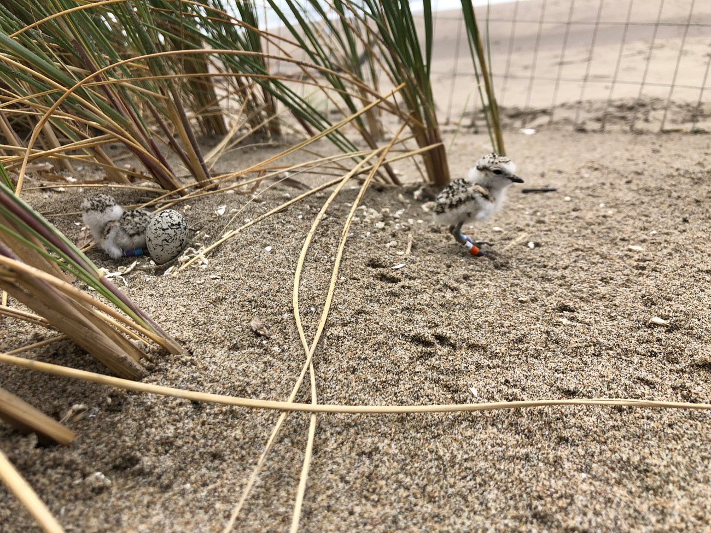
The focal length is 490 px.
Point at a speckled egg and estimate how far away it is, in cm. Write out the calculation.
Location: (166, 235)
Endpoints: (159, 263), (172, 210)
Apparent size = √((172 − 159)² + (263 − 210)²) = 55 px
True size ≈ 2.8 cm
Depth = focal length × true size ÷ apparent size = 490 × 2.8 ÷ 55 = 24.9 cm
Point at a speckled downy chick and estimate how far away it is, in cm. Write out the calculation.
Location: (476, 198)
Endpoints: (452, 234), (503, 157)
Apparent size = √((503 − 452)² + (234 − 157)²) = 92 px
True size ≈ 5.3 cm
Depth = focal length × true size ÷ apparent size = 490 × 5.3 ÷ 92 = 28.2 cm
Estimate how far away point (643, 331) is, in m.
0.210
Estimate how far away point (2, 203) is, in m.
0.135
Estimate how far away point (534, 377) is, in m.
0.191
